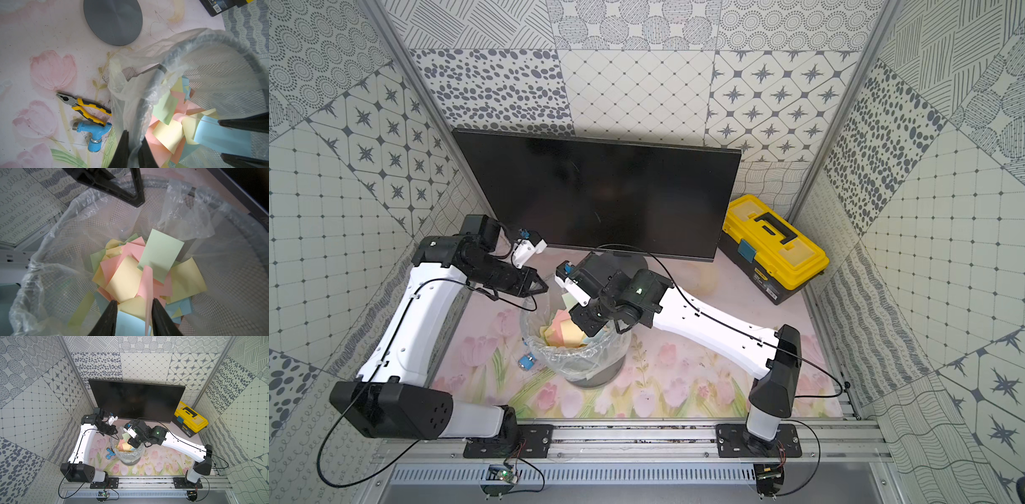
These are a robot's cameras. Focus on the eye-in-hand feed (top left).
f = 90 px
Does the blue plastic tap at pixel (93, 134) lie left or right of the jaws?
Going by the photo, left.
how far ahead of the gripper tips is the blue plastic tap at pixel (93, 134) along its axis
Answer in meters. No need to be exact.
0.13 meters ahead.
